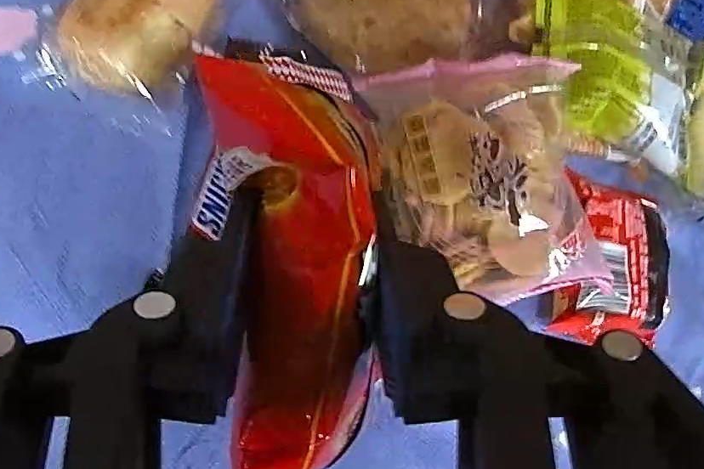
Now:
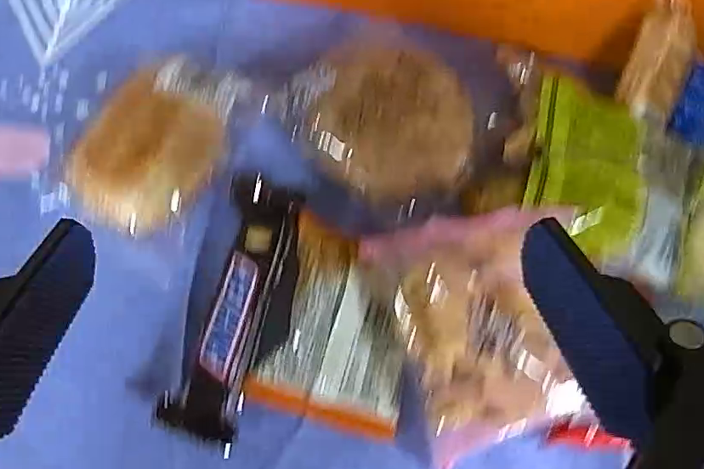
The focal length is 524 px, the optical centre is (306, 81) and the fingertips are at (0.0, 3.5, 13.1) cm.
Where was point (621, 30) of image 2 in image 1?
out of view
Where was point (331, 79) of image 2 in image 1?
out of view
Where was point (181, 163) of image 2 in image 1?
[178, 14]
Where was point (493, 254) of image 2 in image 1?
[495, 93]
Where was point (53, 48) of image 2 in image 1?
out of view
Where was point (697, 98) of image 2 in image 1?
[690, 4]
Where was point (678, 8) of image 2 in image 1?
out of view
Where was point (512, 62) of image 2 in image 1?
out of view
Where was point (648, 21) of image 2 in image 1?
out of view
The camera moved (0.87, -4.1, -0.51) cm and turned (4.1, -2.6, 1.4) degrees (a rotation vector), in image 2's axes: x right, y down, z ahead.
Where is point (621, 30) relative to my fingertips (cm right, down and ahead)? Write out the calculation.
In image 1: out of view, so can't triangulate
Depth by eye ≈ 26.8 cm
Right of the camera ≈ 18.7 cm
Down from the camera ≈ -3.0 cm
Offset = (right, down, depth) − fingertips = (18.7, -3.0, 26.8) − (0.0, 3.5, 13.1) = (18.7, -6.5, 13.7) cm
Between the fingers? no
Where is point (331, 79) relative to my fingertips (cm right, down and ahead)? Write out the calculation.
In image 1: out of view, so can't triangulate
Depth by eye ≈ 24.1 cm
Right of the camera = (x − centre x) × depth / focal length = (331 − 306) × 24.1 / 524 = 1.1 cm
Down from the camera = (y − centre y) × depth / focal length = (79 − 81) × 24.1 / 524 = -0.1 cm
Offset = (right, down, depth) − fingertips = (1.1, -0.1, 24.1) − (0.0, 3.5, 13.1) = (1.1, -3.6, 11.0) cm
Between the fingers? no
